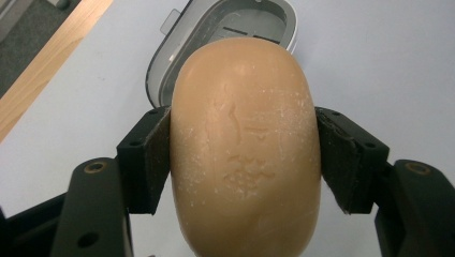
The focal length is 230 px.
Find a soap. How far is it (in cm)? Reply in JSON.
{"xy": [245, 155], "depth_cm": 7.8}
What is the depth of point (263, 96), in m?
0.083
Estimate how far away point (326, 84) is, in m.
0.207
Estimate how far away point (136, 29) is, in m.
0.250
